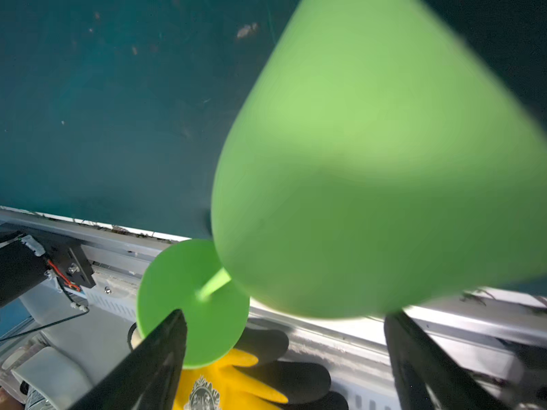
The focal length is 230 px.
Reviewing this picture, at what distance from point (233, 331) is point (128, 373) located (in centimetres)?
9.6

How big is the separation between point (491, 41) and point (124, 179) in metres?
0.24

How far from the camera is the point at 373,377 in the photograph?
179mm

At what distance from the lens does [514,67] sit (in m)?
0.08

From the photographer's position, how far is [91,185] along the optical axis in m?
0.23

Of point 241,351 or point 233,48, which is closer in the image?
point 233,48

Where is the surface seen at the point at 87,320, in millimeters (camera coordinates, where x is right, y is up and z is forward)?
(-317, -183, 419)

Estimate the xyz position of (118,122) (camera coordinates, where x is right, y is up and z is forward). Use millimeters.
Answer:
(-116, 59, 173)

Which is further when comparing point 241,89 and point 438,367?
point 241,89

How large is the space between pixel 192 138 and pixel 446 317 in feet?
0.60

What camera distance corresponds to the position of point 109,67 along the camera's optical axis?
15.3 centimetres

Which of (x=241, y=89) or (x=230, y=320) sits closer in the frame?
(x=241, y=89)

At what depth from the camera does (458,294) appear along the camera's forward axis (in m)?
0.13

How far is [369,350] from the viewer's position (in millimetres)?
169

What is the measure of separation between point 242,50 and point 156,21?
0.186 ft

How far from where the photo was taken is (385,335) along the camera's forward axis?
0.10 metres

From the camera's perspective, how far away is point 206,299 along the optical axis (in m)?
0.15
